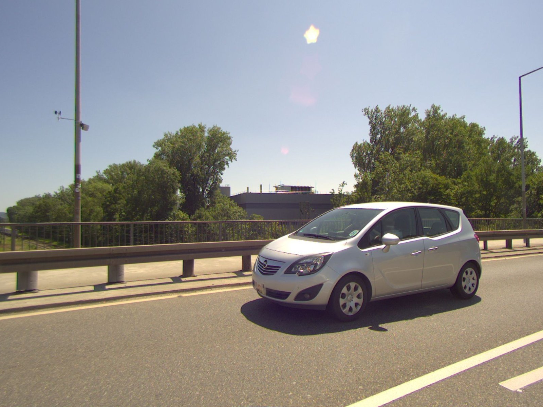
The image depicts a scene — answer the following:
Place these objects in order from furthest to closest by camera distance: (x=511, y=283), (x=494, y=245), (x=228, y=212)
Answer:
(x=228, y=212), (x=494, y=245), (x=511, y=283)

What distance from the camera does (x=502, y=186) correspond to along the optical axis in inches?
1857

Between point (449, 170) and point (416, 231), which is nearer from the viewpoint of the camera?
point (416, 231)

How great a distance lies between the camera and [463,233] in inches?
224

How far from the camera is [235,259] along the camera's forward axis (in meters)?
8.31

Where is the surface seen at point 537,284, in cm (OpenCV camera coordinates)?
(517, 151, 658)

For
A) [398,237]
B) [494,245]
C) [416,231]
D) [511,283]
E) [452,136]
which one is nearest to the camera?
[398,237]

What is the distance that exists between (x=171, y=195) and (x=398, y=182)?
174 ft

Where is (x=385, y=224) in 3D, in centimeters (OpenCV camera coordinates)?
(167, 30, 490)

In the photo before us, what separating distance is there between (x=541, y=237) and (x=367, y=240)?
525 inches

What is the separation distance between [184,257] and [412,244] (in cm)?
417

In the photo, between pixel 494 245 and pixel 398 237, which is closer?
pixel 398 237

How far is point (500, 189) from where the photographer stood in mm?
48544

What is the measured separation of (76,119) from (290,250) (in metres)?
6.69

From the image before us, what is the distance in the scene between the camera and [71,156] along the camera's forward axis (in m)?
8.25

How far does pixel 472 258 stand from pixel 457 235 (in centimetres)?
60

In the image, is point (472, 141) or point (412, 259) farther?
point (472, 141)

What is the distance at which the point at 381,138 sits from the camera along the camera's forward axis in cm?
7277

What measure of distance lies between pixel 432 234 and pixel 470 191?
173 feet

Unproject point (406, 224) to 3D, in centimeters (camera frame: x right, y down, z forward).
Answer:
(238, 36, 592)

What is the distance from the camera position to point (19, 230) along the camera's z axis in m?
7.40

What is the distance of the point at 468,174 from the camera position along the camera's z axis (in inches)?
1918

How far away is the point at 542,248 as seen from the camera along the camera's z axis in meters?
12.1
